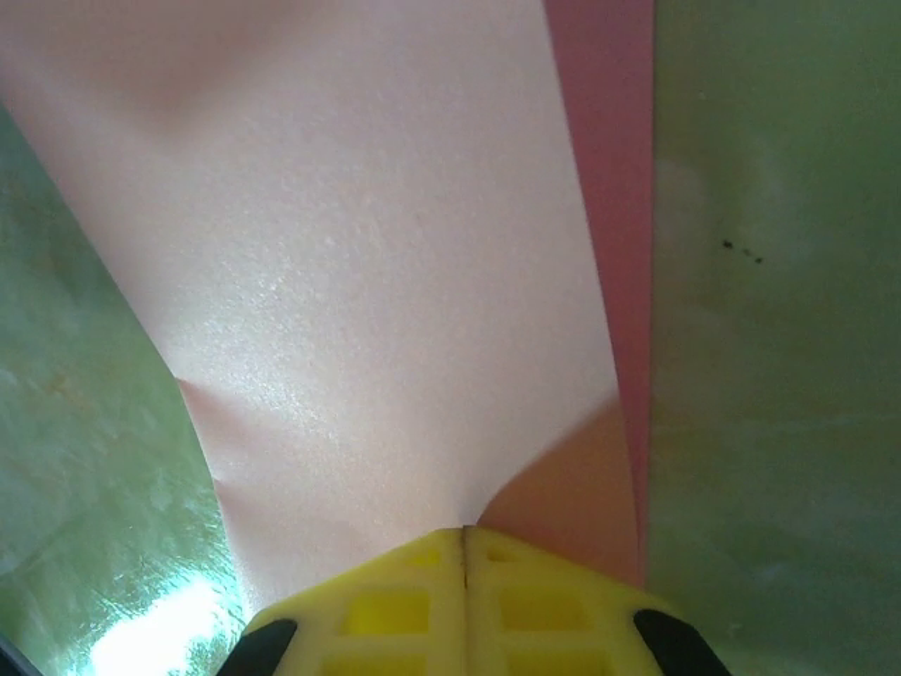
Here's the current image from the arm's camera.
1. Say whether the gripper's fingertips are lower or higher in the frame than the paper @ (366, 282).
lower
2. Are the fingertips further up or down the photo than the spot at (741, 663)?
up
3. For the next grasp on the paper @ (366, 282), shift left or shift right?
left
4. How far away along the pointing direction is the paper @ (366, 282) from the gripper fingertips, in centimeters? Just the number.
1.5
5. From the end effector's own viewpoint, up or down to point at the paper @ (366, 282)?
up
